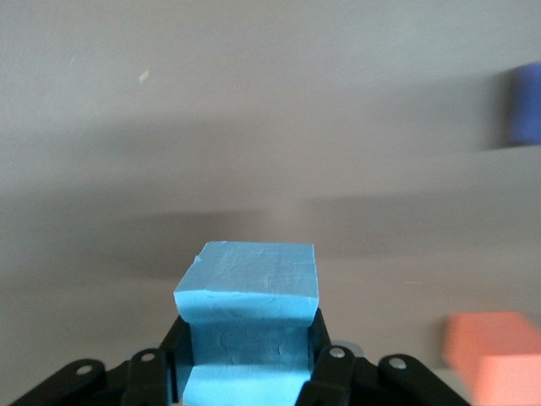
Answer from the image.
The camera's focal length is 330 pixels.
From where the picture was taken, the surface at (372, 330) is about 14 inches away.
The segment joining the surface at (213, 60) and the blue block at (246, 326) has a length of 8 inches.
The segment joining the surface at (372, 330) and the surface at (117, 145) has a length of 12 inches.
From where the picture was taken, the surface at (117, 145) is about 11 inches away.
Measured from the camera, the surface at (338, 310) sits behind the surface at (270, 111) by 3 inches.
